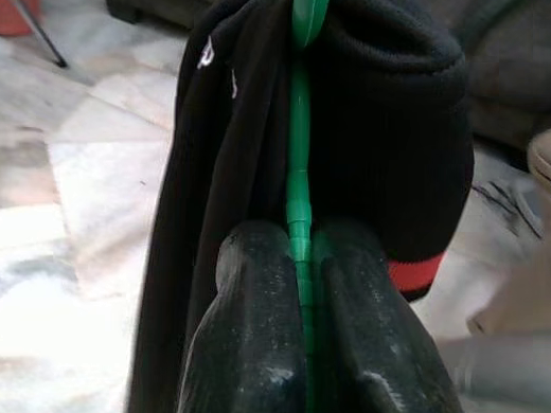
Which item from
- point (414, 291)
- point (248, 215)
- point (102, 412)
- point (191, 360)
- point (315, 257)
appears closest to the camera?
point (191, 360)

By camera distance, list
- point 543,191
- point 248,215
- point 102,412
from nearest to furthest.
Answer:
point 248,215, point 102,412, point 543,191

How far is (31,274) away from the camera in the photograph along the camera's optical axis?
90.6 centimetres

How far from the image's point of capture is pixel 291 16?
0.287 ft

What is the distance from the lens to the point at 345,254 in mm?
75

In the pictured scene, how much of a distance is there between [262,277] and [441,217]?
0.063 metres

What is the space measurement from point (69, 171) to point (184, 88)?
3.512 ft

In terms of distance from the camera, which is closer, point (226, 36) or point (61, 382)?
point (226, 36)

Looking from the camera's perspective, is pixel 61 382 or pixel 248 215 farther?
pixel 61 382

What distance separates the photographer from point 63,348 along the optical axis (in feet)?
2.723

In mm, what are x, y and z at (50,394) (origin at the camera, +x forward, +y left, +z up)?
(776, 420, -351)

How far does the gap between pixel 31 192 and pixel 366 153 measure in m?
1.122

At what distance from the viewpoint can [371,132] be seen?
9.1cm

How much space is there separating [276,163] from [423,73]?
0.036m

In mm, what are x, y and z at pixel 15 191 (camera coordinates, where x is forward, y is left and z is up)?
(1023, 634, 37)

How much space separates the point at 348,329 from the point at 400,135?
46 millimetres

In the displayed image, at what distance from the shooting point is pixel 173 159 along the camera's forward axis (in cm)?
14.5

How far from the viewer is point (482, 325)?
2.684ft

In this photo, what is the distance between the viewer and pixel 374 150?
0.307ft

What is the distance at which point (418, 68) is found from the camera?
0.079 m

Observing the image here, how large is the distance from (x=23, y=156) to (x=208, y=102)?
1159 millimetres

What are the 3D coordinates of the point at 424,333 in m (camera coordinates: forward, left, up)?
(0.062, -0.022, -0.019)
